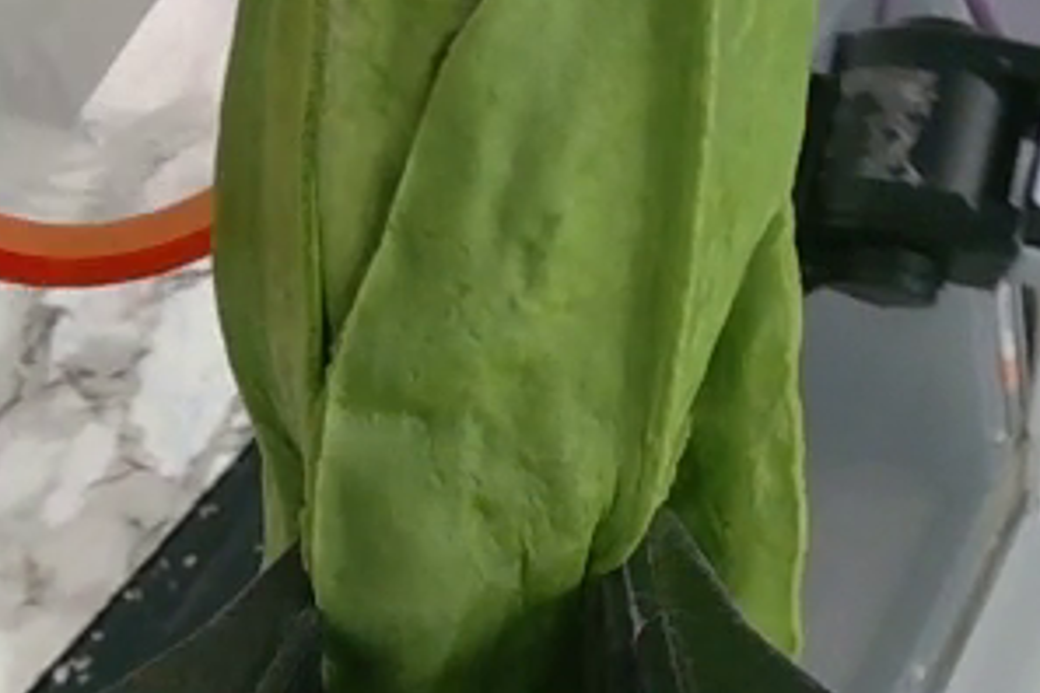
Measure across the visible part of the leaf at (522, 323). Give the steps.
Physical size ≈ 5.2 cm
Endpoints: (222, 317), (799, 330)
Apparent size = √((799 - 222)² + (330 - 317)²) = 577 px
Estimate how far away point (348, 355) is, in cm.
11.2
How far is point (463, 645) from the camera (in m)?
0.113
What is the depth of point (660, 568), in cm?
12.0
